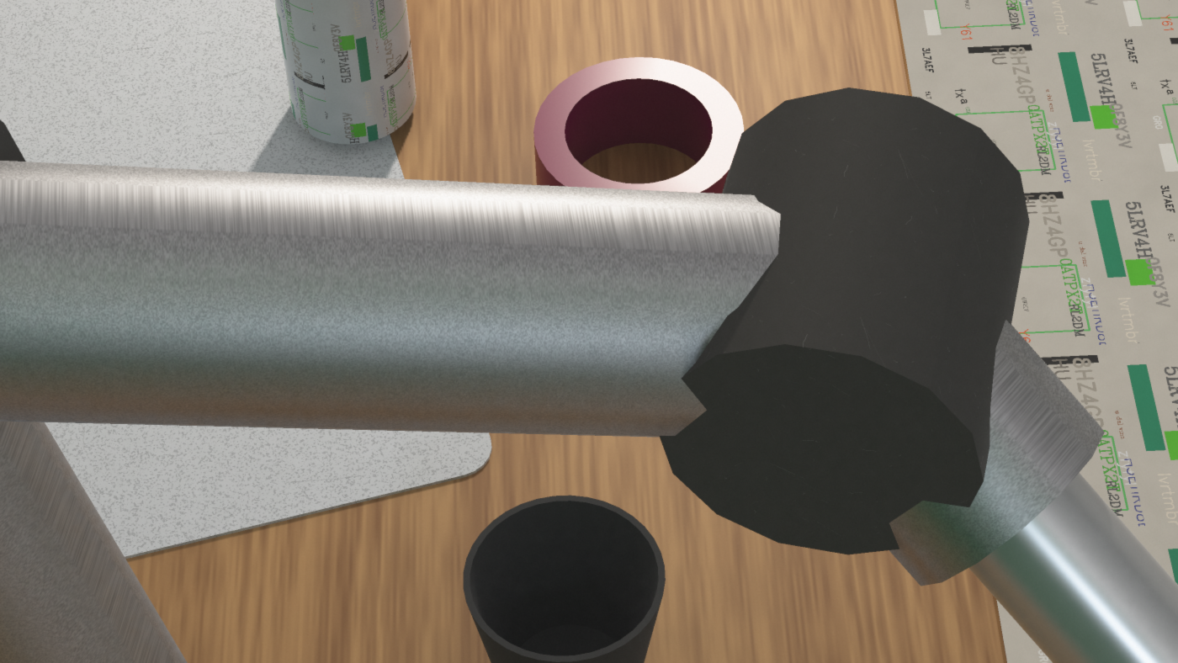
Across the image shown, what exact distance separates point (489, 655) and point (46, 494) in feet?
1.412

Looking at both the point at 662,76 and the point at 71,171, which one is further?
the point at 662,76

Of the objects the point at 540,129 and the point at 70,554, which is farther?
the point at 540,129

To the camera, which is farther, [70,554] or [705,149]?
[705,149]

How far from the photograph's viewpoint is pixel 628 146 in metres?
1.408

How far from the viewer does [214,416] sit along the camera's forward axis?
27.31 inches

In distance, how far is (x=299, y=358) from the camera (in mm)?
682

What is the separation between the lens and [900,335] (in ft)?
2.269

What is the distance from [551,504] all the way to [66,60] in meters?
0.467

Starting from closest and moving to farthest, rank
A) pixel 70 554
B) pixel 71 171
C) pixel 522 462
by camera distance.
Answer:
pixel 71 171 < pixel 70 554 < pixel 522 462

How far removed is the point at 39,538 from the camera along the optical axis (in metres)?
0.734

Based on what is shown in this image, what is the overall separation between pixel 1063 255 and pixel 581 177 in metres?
1.105

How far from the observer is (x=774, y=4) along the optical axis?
1.477 metres

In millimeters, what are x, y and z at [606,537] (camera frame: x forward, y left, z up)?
(1163, -8, -91)

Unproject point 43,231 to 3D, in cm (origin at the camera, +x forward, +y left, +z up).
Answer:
(66.7, 13.8, 2.5)

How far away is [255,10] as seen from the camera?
58.35 inches

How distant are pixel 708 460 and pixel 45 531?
18.6 cm

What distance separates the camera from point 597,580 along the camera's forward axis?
1.182 metres

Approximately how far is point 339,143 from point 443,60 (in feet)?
0.289

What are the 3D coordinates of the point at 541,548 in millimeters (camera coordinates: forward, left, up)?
(1171, 21, -96)

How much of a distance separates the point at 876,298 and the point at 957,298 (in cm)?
2.8

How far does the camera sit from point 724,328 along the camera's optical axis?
701mm

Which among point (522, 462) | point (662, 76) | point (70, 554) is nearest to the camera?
point (70, 554)
